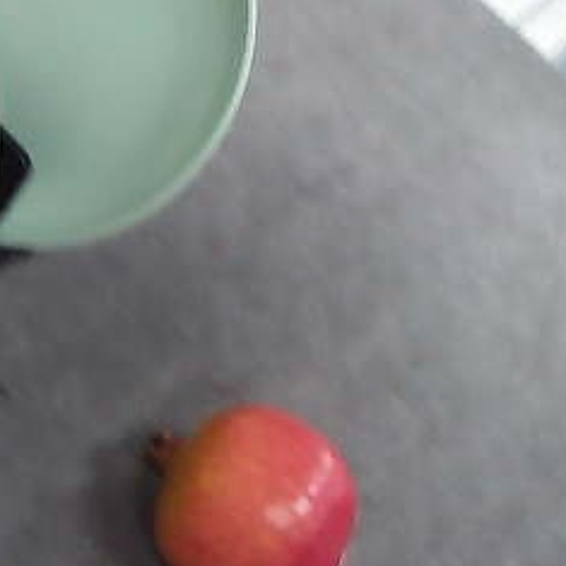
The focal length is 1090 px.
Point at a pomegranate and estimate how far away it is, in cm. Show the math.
Pixel: (256, 502)
Opposite edges: (154, 517), (358, 504)
Span in pixels = √((358 − 154)² + (517 − 504)²) = 204 px
Physical span ≈ 8.3 cm
Depth = focal length × physical span / span in pixels = 1090 × 8.3 / 204 = 44.3 cm
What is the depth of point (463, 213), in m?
0.727
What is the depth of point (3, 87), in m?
0.495
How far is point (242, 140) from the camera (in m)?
0.660
